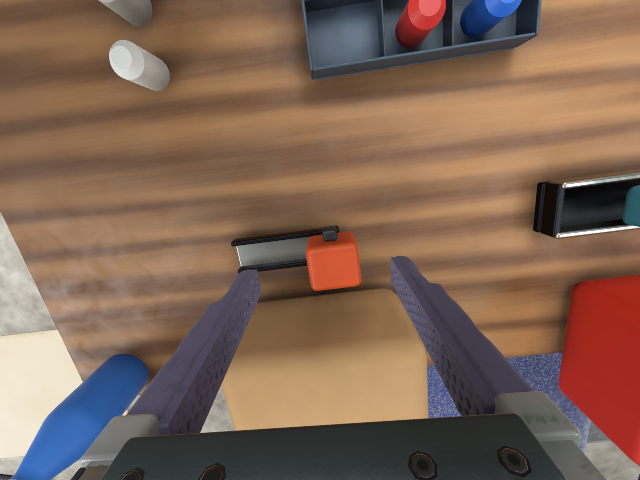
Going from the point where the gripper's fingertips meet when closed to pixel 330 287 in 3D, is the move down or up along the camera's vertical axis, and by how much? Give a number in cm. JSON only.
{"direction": "down", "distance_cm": 2.4}

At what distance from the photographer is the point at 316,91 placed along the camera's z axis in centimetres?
29.2

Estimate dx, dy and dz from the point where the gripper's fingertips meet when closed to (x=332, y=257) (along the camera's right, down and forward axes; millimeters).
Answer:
(9, -6, 86)

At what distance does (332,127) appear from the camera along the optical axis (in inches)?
11.92

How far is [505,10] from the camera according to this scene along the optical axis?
0.227m

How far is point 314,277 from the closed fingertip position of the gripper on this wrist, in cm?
9.4

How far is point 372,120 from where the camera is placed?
30.0cm

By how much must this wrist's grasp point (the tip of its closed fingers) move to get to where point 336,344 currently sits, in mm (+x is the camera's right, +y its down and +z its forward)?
(13, 76, 86)

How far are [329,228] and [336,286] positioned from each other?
5.6 cm

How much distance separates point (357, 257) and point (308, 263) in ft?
0.153

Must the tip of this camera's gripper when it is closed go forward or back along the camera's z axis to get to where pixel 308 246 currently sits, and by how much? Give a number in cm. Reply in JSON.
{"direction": "forward", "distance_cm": 9.3}

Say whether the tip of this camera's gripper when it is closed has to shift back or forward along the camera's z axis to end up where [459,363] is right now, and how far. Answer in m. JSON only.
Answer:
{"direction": "back", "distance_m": 0.086}

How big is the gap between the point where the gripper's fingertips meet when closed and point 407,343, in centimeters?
13.0

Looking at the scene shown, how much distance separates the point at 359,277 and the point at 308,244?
5.9 centimetres

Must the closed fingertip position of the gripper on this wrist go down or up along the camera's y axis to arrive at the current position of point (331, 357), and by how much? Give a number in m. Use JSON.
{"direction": "down", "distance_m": 0.084}

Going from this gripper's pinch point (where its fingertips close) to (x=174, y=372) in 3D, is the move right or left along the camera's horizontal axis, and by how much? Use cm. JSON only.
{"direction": "left", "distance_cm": 5.0}

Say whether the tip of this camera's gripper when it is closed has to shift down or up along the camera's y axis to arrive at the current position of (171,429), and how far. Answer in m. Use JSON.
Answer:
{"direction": "down", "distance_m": 0.029}

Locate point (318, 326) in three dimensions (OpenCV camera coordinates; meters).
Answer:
(-0.002, 0.090, 0.282)

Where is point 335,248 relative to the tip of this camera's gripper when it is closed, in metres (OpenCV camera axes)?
(0.012, -0.014, 0.084)

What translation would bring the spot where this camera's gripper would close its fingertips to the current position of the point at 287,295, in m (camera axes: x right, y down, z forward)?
(-0.046, 0.053, 0.197)
